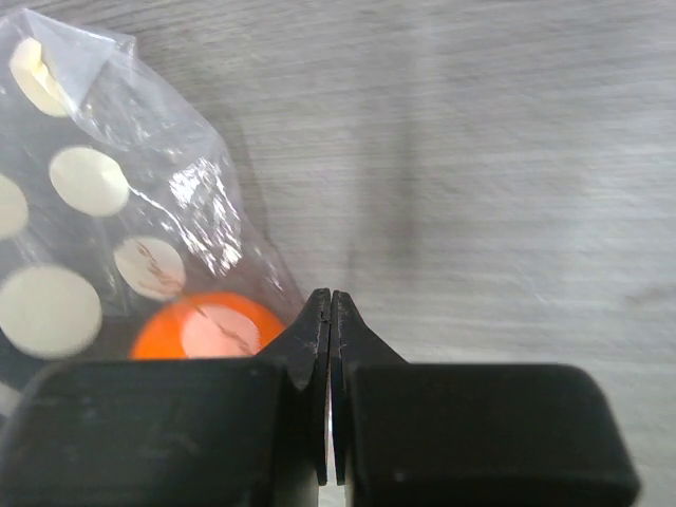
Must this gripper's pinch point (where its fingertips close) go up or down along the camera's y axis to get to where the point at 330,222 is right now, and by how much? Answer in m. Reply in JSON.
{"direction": "up", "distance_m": 0.032}

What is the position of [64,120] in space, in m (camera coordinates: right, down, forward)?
(-0.120, -0.058, 0.179)

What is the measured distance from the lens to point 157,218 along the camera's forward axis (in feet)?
0.620

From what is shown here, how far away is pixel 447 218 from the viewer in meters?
0.169

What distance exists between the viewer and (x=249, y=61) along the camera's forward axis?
6.78 inches

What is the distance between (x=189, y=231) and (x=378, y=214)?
8.7 centimetres

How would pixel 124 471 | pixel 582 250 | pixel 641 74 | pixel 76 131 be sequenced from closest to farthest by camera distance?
pixel 124 471
pixel 641 74
pixel 582 250
pixel 76 131

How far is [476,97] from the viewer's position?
15.3 centimetres

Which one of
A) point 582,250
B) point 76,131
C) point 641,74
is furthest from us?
point 76,131

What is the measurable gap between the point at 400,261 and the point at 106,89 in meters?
0.148

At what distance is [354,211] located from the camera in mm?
179

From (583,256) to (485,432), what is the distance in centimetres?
15.3

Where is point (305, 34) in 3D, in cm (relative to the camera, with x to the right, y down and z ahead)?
(-1.3, -8.7, 16.3)

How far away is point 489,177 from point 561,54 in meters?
0.048

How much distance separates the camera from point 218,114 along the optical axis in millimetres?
183

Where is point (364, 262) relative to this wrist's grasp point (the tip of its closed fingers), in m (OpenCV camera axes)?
(0.014, -0.014, 0.035)

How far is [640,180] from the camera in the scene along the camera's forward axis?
0.146m

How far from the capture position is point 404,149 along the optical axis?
6.52 inches

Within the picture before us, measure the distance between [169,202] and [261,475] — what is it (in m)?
0.173

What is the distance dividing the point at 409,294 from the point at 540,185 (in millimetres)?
69

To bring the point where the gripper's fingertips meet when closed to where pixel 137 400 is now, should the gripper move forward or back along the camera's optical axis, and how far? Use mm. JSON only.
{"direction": "back", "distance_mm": 116}

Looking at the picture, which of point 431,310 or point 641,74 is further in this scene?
point 431,310

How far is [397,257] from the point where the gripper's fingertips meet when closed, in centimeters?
4.4

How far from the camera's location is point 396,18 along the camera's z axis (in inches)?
6.01

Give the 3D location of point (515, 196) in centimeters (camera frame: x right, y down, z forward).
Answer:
(6.8, -2.2, 15.9)

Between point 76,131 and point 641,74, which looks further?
point 76,131

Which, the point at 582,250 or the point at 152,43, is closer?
the point at 582,250
